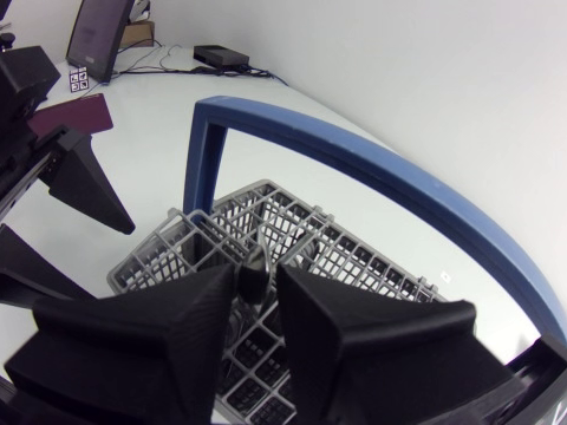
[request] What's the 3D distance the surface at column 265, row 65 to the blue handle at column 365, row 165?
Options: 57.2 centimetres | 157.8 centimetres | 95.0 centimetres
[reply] 95.0 centimetres
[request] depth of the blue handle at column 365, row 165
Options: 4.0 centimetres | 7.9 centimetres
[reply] 7.9 centimetres
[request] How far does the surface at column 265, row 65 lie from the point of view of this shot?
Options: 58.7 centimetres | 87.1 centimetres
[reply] 87.1 centimetres
